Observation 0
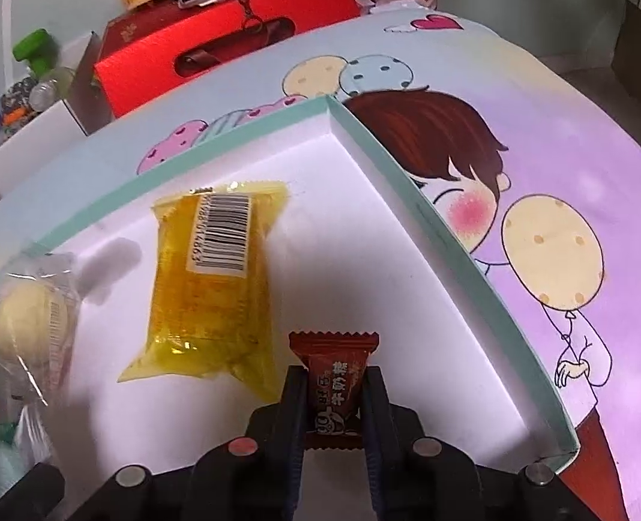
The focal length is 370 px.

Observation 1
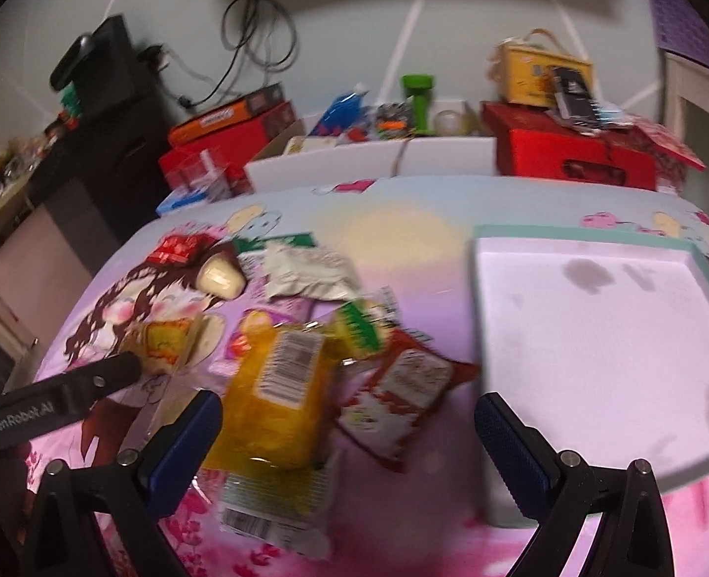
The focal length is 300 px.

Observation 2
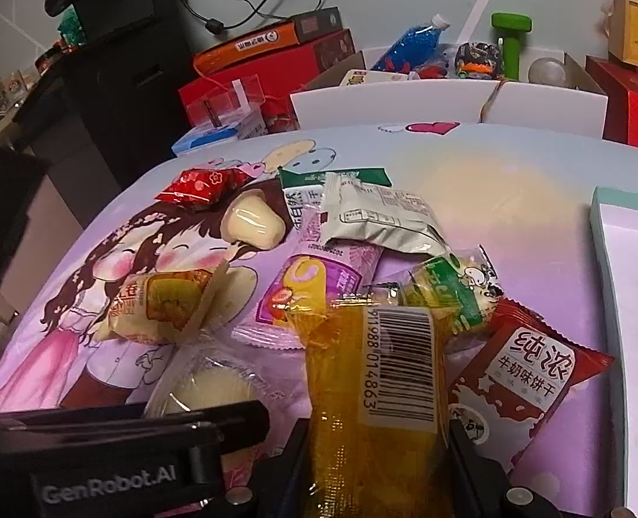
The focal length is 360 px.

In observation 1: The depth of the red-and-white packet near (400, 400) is 0.16m.
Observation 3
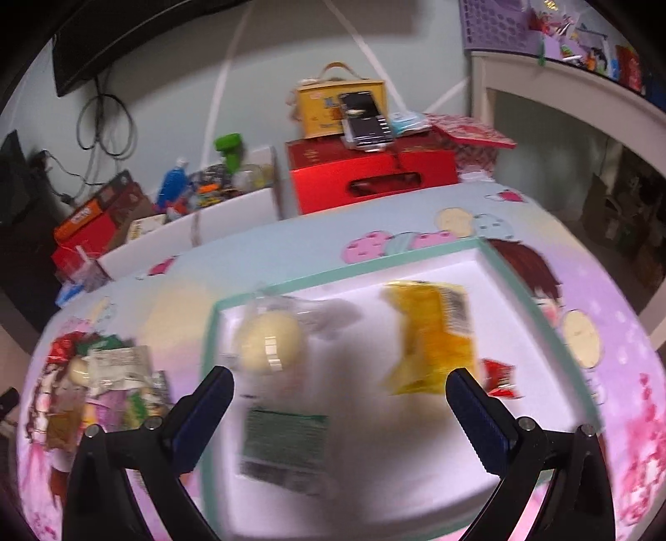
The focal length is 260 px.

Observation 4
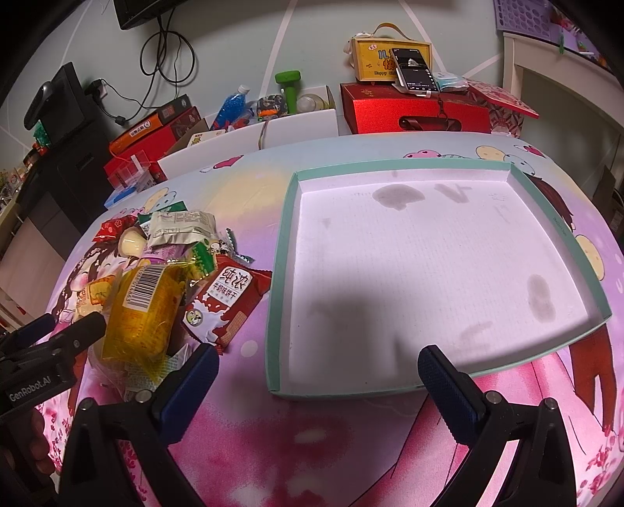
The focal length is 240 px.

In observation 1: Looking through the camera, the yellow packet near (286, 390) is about 0.14m away.
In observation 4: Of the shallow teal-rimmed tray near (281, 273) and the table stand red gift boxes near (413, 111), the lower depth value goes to the shallow teal-rimmed tray.
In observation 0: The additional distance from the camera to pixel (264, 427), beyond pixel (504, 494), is 0.03m.
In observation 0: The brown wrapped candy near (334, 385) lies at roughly 0.11m from the camera.
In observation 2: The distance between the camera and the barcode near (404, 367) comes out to 0.11m.
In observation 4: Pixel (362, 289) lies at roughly 0.19m from the camera.
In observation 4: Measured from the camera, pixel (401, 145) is 0.32m away.
